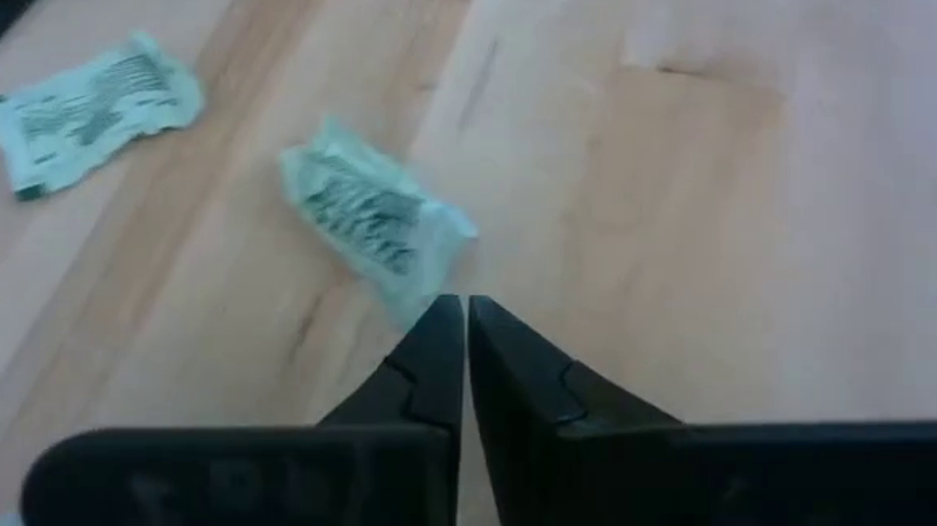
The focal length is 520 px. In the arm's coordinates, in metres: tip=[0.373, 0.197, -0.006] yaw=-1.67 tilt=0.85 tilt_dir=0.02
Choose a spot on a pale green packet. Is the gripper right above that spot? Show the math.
Pale green packet: at (398, 234)
Going straight down, the gripper lands at: (476, 328)
Gap right in the picture: about -0.016 m
Gap up in the picture: about 0.021 m
Picture right, in the arm's axes = (cos(yaw), sin(yaw)) = (cos(-1.67), sin(-1.67)) = (-0.099, -0.995)
Picture up, in the arm's axes = (-sin(yaw), cos(yaw)) = (0.995, -0.099)
Move = gap right * picture right + gap up * picture up = -0.016 * (-0.099, -0.995) + 0.021 * (0.995, -0.099) = (0.022, 0.014) m
Goal = tip + move = (0.373, 0.197) + (0.022, 0.014) = (0.395, 0.211) m
Distance to move = sqrt(0.022^2 + 0.014^2) = 0.026 m
Lined up (within 0.02 m)? 0.026 >= 0.02, so no
